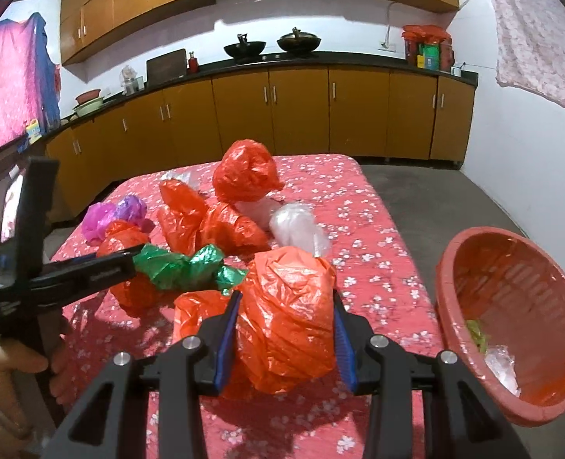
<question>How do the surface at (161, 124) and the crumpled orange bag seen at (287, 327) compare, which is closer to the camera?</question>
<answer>The crumpled orange bag seen at (287, 327) sits closer.</answer>
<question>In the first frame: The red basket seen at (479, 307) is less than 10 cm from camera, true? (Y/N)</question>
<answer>N.</answer>
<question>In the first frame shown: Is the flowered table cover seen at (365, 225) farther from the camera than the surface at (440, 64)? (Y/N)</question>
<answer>N.</answer>
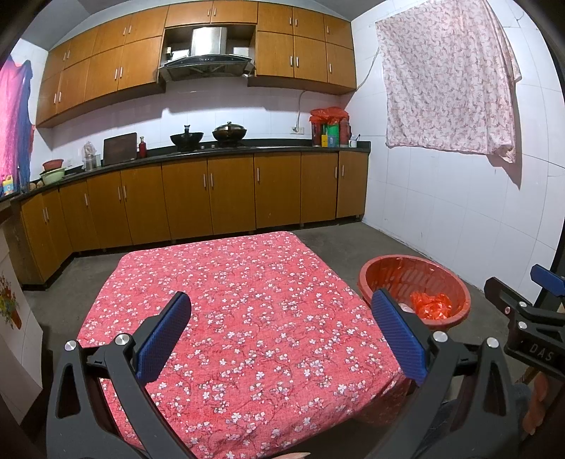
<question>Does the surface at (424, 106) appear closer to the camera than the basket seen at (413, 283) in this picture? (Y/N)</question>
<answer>N.</answer>
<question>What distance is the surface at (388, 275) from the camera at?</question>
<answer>Somewhere near 52.7 cm.</answer>
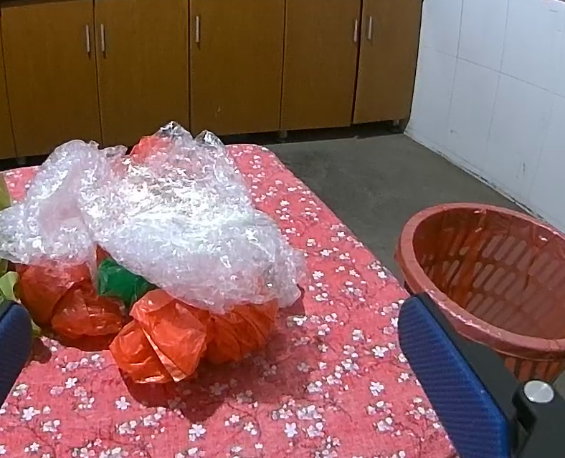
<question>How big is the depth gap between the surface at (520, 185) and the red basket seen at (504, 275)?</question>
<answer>104.6 cm, approximately.</answer>
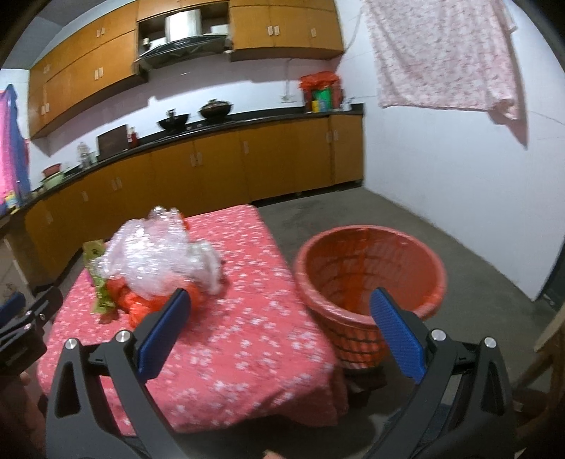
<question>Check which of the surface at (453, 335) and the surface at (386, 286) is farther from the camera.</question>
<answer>Farther: the surface at (453, 335)</answer>
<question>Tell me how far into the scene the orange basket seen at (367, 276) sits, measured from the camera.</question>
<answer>Its depth is about 48.8 cm.</answer>
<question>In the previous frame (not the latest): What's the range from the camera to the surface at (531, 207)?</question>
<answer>It's roughly 158.3 cm from the lens.</answer>
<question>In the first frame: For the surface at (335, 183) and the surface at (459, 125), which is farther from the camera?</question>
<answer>It's the surface at (459, 125).</answer>
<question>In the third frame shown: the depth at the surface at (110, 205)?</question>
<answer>About 31.7 cm from the camera.</answer>
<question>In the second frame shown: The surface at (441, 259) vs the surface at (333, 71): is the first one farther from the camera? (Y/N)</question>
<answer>N.</answer>
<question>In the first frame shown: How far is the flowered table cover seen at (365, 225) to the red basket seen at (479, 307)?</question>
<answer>I get 26.6 cm.</answer>
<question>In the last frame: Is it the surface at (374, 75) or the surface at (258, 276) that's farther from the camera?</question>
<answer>I'd go with the surface at (374, 75).</answer>
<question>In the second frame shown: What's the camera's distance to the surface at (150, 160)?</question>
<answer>Roughly 141.4 cm from the viewpoint.</answer>
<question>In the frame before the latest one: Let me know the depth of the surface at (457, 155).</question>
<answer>Its depth is about 194.1 cm.</answer>
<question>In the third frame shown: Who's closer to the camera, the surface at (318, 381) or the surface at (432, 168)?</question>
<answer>Pretty sure it's the surface at (318, 381).</answer>
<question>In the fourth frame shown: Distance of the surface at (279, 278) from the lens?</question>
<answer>The depth is 35.6 cm.</answer>
